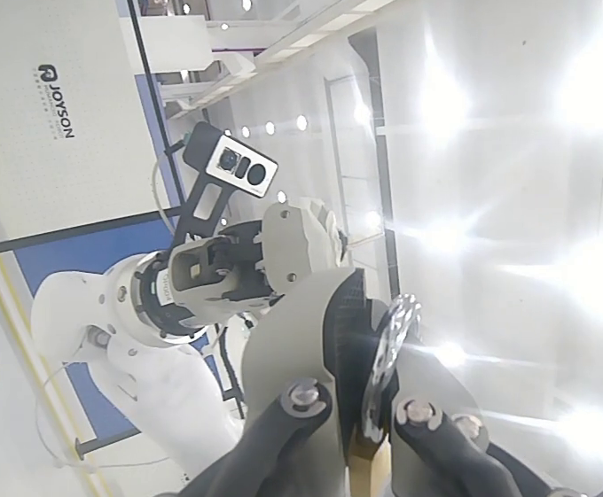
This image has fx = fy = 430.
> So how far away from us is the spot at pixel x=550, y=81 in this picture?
roughly 3.71 m
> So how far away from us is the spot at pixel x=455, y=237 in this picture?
roughly 4.98 m
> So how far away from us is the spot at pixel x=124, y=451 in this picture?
roughly 3.26 m
